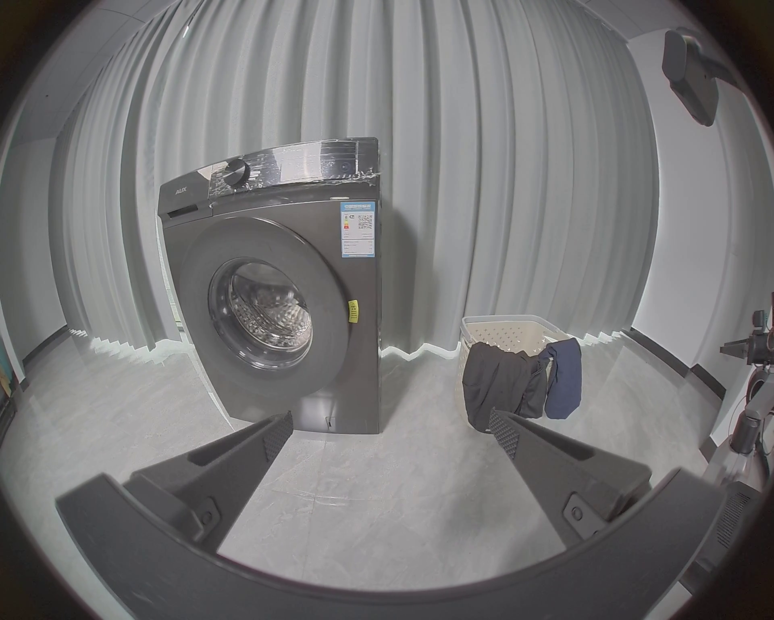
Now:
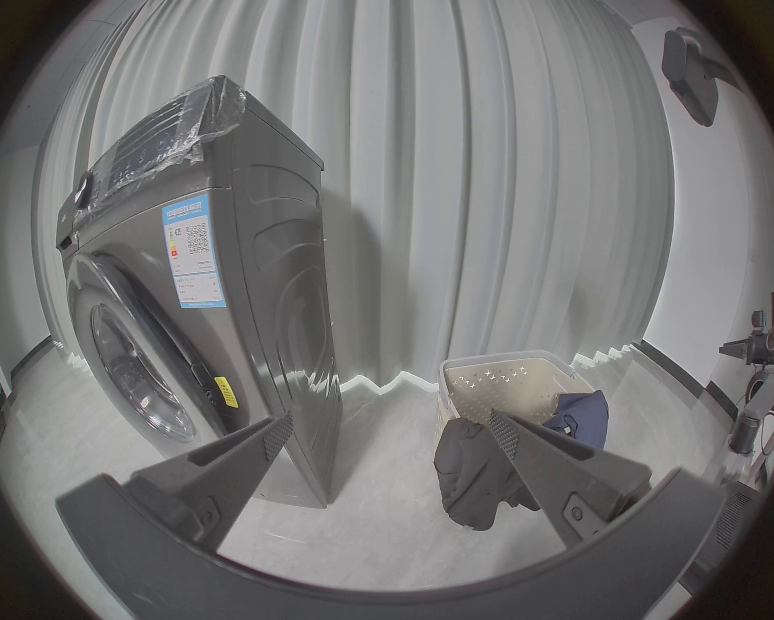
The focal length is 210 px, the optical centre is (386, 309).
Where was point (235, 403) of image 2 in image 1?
[356, 320]
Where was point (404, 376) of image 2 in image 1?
[426, 347]
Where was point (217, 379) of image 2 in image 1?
[351, 303]
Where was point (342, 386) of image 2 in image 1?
[380, 352]
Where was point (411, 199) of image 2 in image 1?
[436, 207]
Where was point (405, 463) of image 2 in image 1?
[434, 404]
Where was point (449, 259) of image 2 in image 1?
[464, 251]
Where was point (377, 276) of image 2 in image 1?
[412, 263]
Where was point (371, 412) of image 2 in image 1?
[404, 370]
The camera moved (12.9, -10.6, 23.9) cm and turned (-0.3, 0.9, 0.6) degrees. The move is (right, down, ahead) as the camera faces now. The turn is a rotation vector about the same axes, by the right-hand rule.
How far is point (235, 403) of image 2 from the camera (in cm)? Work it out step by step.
Match in image 1: (356, 320)
Lens distortion: too large to triangulate
Estimated depth: about 23.3 cm
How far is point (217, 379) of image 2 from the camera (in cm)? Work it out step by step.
Match in image 1: (351, 303)
Lens distortion: too large to triangulate
Estimated depth: about 21.6 cm
